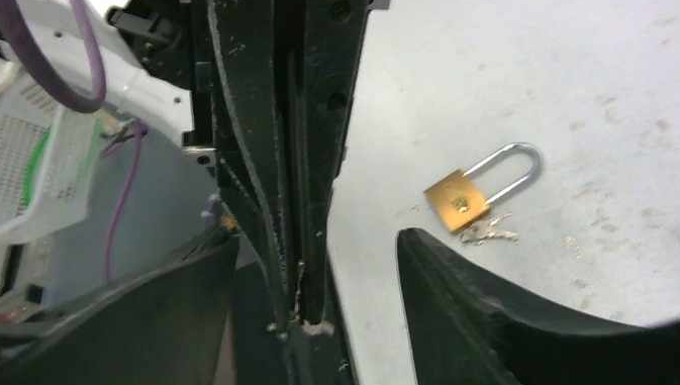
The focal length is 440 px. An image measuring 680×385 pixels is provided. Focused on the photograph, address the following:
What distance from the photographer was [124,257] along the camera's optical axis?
658 mm

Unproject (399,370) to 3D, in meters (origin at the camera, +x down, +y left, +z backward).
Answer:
(0.165, -0.055, -0.412)

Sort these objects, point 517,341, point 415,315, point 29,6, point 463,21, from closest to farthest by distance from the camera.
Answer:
point 517,341
point 415,315
point 29,6
point 463,21

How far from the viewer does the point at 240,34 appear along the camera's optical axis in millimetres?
145

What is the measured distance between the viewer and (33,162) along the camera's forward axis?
2.827ft

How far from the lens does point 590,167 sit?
41.8 cm

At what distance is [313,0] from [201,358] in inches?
4.55

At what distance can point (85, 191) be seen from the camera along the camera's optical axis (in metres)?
0.751

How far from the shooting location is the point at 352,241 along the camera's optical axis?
49.7 cm

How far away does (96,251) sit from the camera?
2.286ft

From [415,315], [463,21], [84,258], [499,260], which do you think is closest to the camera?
[415,315]

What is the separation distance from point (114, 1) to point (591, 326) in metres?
0.323

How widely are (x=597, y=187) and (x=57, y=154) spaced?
2.469 feet

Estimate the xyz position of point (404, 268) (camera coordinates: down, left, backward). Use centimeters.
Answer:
(2.5, -2.1, -14.7)

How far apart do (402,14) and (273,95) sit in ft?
1.752

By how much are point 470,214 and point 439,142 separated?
0.342ft

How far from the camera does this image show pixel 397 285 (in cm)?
45.0

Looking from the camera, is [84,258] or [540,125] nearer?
[540,125]

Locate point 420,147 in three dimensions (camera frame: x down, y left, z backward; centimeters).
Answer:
(-5.3, -9.3, -51.2)

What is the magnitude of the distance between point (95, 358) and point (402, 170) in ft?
1.522

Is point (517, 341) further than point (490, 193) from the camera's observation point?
No

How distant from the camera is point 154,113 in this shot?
0.436 m

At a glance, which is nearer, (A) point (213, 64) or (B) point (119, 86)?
(A) point (213, 64)
